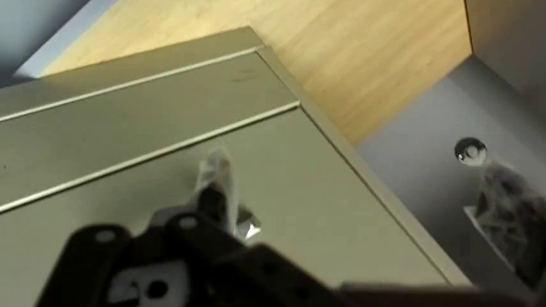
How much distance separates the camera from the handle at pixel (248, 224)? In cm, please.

36.7 cm

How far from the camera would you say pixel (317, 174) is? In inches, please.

16.0 in

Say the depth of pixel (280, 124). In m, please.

0.438 m

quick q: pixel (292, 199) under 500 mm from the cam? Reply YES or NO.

YES

